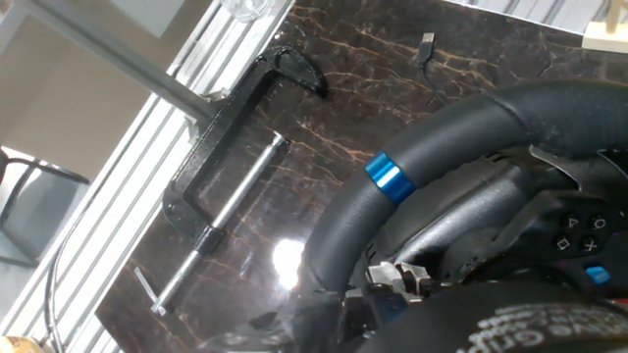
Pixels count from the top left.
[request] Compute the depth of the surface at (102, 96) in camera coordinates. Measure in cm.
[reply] 175.8
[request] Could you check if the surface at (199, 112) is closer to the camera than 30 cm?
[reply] no
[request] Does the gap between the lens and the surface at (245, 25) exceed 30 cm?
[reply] yes
